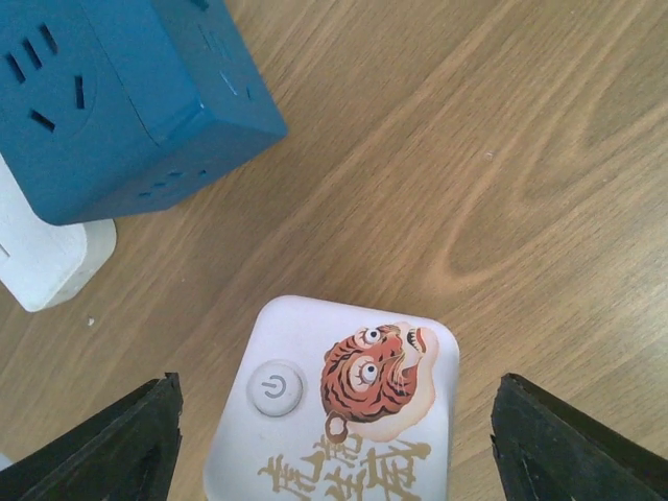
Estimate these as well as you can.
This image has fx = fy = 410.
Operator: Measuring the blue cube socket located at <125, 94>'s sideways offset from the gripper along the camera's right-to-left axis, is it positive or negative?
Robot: positive
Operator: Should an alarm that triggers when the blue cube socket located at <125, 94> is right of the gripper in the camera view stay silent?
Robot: yes
